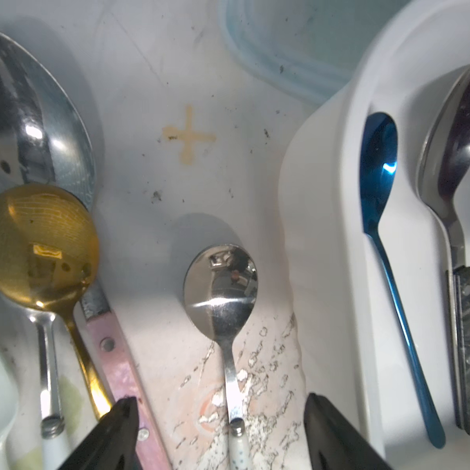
> In a mirror-image copy of this photo, is the blue spoon at column 379, row 134 to the left or right of the small silver spoon at column 220, row 288?
left
> Does a push to the left in the image carry the small silver spoon at column 220, row 288 away from or toward the blue spoon at column 379, row 134?
away from
